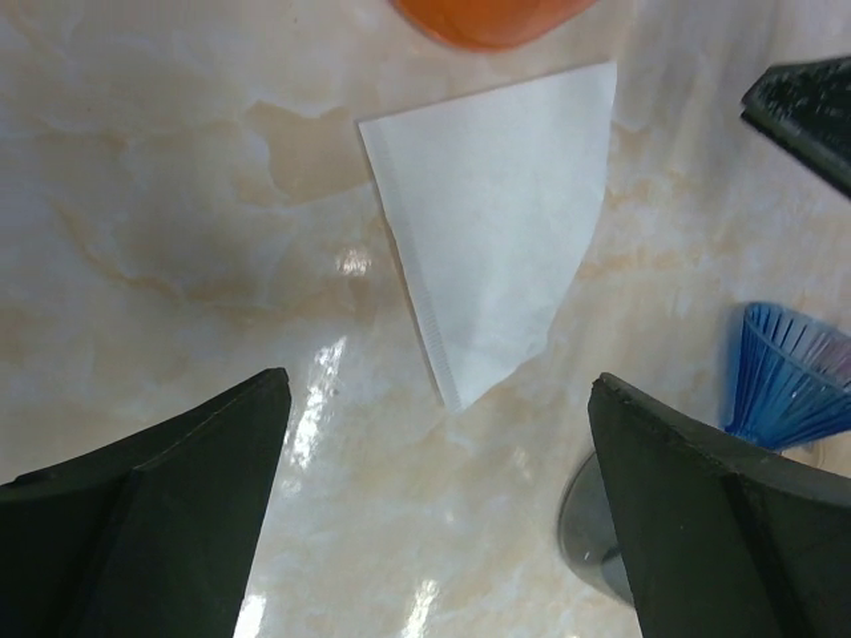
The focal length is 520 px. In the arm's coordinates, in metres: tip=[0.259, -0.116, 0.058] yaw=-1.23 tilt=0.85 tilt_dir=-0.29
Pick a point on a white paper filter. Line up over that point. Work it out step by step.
White paper filter: pixel (492, 178)
Going straight down, the gripper lands at: (366, 350)
Offset right in the image ≈ 0.053 m
Offset up in the image ≈ 0.061 m
Image right, in the arm's axes = (cos(yaw), sin(yaw)) = (cos(-1.23), sin(-1.23)) = (0.334, -0.942)
Image up, in the arm's axes = (-sin(yaw), cos(yaw)) = (0.942, 0.334)
Move = offset right × image right + offset up × image up = 0.053 × (0.334, -0.942) + 0.061 × (0.942, 0.334) = (0.075, -0.030) m
New position = tip + move = (0.259, -0.116) + (0.075, -0.030) = (0.334, -0.146) m
Distance to move = √(0.075² + (-0.030)²) = 0.081 m
Lined up before the move (within 0.02 m)? 0.081 ≥ 0.02, so no
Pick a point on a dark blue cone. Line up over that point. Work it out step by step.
Dark blue cone: pixel (793, 391)
Going straight down, the gripper lands at: (366, 350)
Offset right in the image ≈ 0.230 m
Offset up in the image ≈ -0.050 m
Image right, in the arm's axes = (cos(yaw), sin(yaw)) = (cos(-1.23), sin(-1.23)) = (0.334, -0.942)
Image up, in the arm's axes = (-sin(yaw), cos(yaw)) = (0.942, 0.334)
Move = offset right × image right + offset up × image up = 0.230 × (0.334, -0.942) + (-0.050) × (0.942, 0.334) = (0.030, -0.233) m
New position = tip + move = (0.259, -0.116) + (0.030, -0.233) = (0.289, -0.349) m
Distance to move = √(0.030² + (-0.233)²) = 0.235 m
Lined up before the move (within 0.02 m)? 0.235 ≥ 0.02, so no
